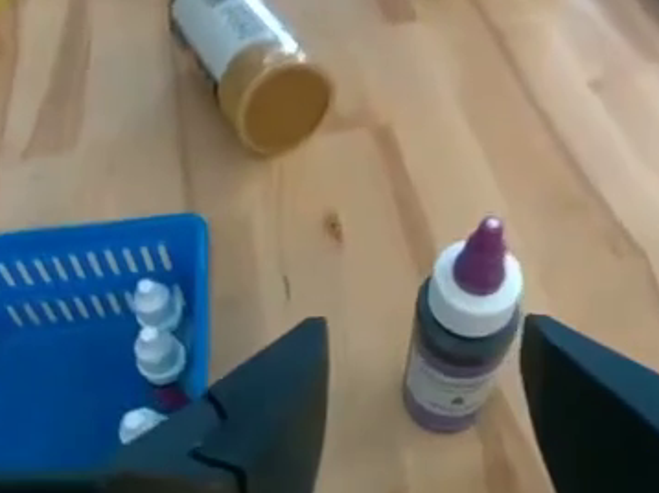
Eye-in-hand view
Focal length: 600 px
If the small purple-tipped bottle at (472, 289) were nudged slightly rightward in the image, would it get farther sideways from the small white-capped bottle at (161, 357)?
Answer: Yes
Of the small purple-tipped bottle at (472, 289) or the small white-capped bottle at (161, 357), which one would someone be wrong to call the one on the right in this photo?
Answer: The small white-capped bottle
